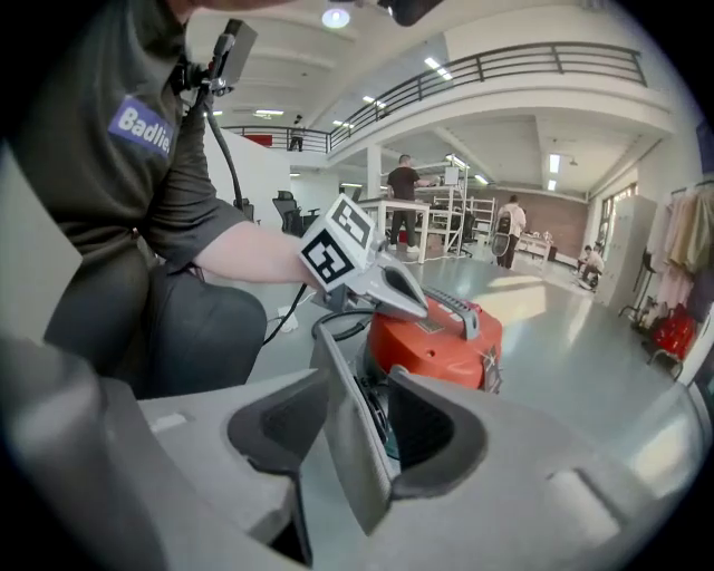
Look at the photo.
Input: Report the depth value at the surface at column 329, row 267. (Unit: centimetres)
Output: about 19.4 cm
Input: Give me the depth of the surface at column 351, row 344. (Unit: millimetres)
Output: about 791 mm
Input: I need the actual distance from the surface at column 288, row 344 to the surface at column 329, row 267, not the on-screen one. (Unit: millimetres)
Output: about 764 mm
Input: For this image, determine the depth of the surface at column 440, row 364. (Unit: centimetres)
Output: about 19.4 cm
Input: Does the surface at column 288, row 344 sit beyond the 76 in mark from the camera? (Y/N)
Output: N
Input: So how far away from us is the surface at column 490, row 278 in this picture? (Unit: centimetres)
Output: about 165.4 cm
